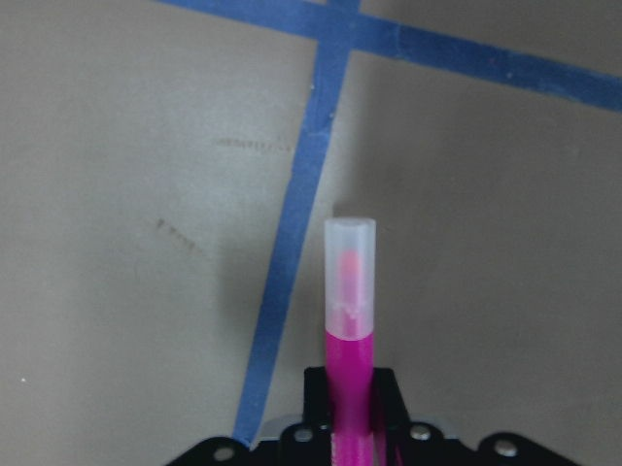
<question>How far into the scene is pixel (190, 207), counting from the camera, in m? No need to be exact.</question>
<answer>0.16 metres</answer>
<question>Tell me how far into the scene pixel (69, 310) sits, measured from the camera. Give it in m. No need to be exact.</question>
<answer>0.17 metres</answer>
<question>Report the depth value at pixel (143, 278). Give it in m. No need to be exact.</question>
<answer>0.16 metres</answer>
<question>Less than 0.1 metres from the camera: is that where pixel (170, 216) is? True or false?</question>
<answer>false</answer>
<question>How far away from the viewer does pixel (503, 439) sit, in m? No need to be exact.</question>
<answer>0.11 metres</answer>
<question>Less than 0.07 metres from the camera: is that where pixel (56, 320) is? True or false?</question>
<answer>false</answer>
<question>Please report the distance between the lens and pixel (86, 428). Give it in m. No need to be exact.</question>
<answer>0.18 metres</answer>
